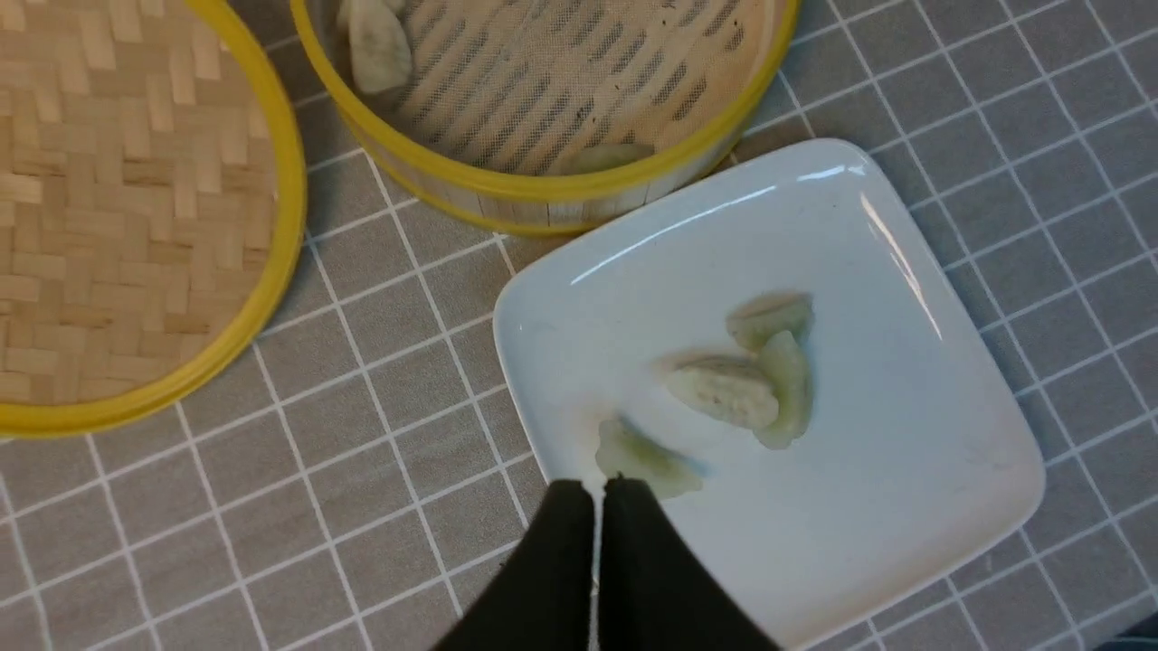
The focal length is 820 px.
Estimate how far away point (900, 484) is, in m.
0.435
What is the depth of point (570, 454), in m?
0.429
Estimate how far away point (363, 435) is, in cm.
43.5
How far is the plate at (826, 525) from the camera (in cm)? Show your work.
Actual size: about 24.1 cm
Edges: (651, 205), (875, 610)
Size in pixels = sqrt((875 - 651)^2 + (610 - 205)^2) = 463 px
Depth = focal length * actual size / size in pixels = 820 * 24.1 / 463 = 42.7 cm
